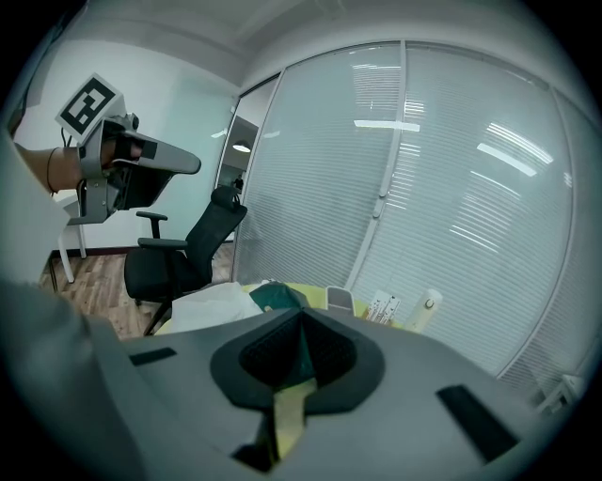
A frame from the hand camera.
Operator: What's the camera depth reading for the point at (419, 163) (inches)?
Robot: Approximately 17.8 inches.
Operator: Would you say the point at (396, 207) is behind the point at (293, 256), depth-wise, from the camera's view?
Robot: No.
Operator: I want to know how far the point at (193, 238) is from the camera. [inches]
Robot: Approximately 35.9 inches.
